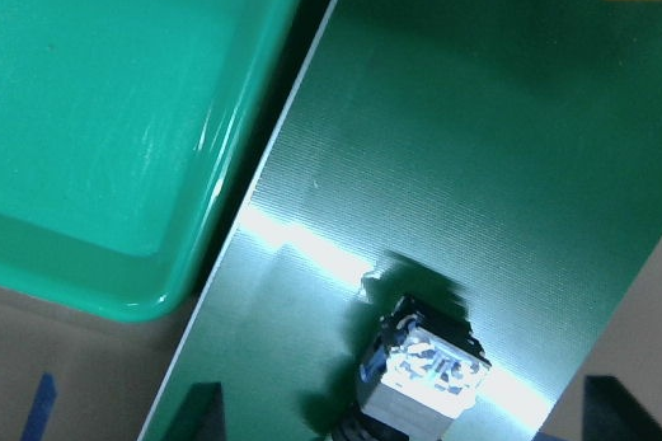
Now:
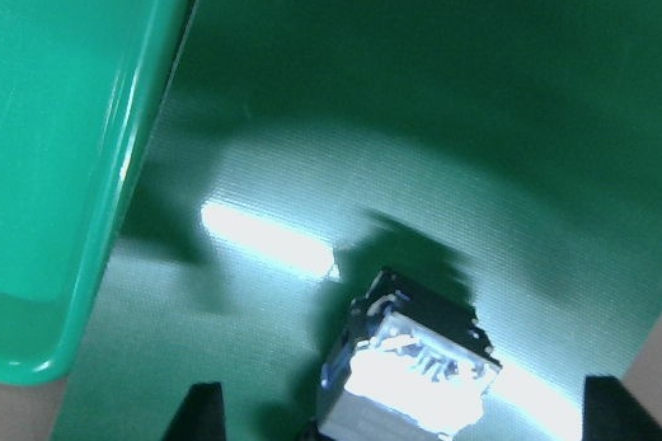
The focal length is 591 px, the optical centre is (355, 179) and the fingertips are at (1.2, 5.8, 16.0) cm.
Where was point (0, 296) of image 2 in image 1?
[106, 251]
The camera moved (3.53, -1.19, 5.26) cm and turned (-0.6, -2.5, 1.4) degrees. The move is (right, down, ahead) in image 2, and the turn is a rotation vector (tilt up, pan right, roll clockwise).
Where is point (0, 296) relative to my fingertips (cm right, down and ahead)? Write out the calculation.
Match in image 1: (106, 251)
Lens distortion: small
Corrected for the turn = (106, 251) rotated by (0.6, 2.5, -1.4) degrees = (138, 249)
Shift in x = 138 − 0 = 138 px
Pixels from centre = 138 − 355 = -217 px
Depth = (focal length × move right − pixels from centre × move ahead) ÷ shift = (591 × 3.53 − (-217) × 5.26) ÷ 138 = (2086.23 − (-1141.42)) ÷ 138 = 3227.65 ÷ 138 = 23.4 cm
Right of the camera = (x − centre x) × depth ÷ focal length = (0 − 355) × 23.4 ÷ 591 = -14.1 cm
Down from the camera = (y − centre y) × depth ÷ focal length = (296 − 179) × 23.4 ÷ 591 = 4.6 cm
Offset = (right, down, depth) − fingertips = (-14.1, 4.6, 23.4) − (1.2, 5.8, 16.0) = (-15.3, -1.2, 7.4) cm
Between the fingers? no
